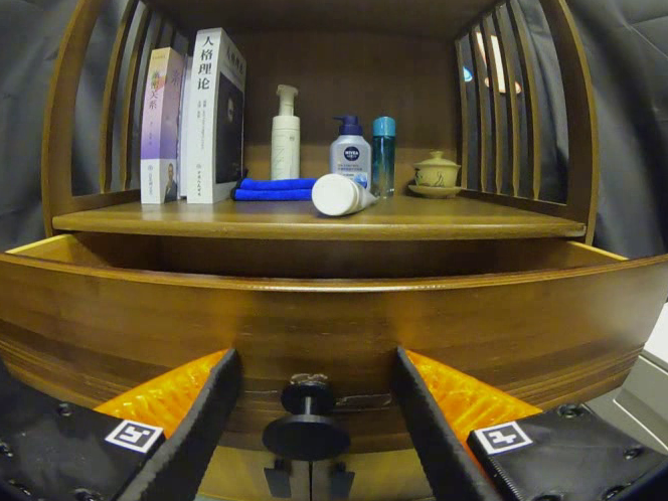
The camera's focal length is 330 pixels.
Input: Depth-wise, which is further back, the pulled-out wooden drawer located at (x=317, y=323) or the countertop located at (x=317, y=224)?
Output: the countertop
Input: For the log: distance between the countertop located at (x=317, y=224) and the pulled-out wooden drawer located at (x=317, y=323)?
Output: 12.4 cm
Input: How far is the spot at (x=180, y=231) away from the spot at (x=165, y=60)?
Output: 29.0 cm
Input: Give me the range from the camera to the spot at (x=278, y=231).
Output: 24.8 cm
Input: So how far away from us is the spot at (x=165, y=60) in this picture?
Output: 32.0 cm
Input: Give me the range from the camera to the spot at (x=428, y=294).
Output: 14.1 cm
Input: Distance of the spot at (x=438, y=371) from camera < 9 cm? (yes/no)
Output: no
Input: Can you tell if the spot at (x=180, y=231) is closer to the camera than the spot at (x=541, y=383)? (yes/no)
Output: no
